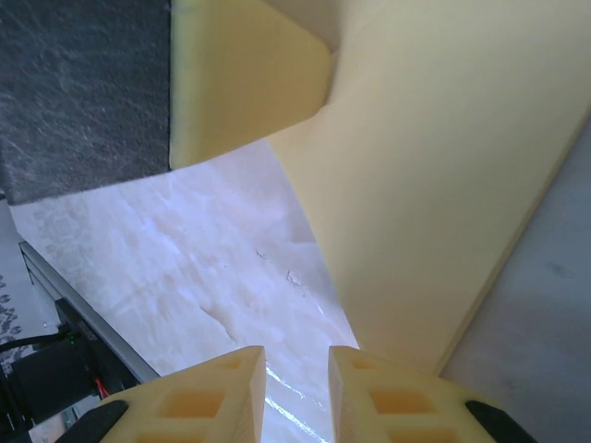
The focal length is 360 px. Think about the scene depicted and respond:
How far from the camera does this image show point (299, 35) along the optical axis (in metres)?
0.07

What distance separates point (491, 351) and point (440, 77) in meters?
0.06

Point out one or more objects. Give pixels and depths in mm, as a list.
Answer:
- paper (443, 184): 74 mm

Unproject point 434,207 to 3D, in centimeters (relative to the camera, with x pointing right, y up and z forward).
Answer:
(2.9, 0.4, 7.7)

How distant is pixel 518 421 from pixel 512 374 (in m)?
0.01

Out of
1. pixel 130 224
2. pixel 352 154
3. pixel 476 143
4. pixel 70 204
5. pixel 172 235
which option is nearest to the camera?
pixel 476 143

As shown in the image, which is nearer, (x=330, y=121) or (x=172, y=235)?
(x=330, y=121)

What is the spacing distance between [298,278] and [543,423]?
0.07m

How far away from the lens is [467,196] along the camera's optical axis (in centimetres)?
7.2

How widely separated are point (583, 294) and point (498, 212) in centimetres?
1.9

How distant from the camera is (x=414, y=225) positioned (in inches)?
3.21

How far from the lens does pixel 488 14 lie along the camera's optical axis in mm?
61

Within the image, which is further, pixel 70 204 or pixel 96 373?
pixel 96 373

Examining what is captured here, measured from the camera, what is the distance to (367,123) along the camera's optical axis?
8.3 centimetres

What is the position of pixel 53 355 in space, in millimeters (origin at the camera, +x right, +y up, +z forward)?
(-224, -120, 331)

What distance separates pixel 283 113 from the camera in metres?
0.08

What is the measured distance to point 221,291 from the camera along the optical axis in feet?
0.50

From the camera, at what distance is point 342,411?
7.2cm
